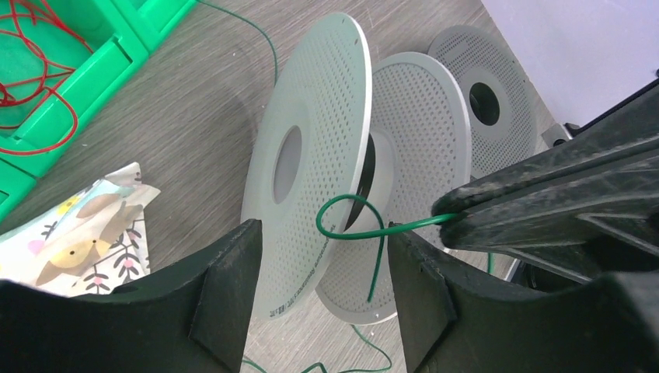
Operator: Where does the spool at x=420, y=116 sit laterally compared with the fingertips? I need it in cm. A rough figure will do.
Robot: 6 cm right
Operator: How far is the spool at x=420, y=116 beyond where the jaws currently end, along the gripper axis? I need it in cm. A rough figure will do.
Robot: 8 cm
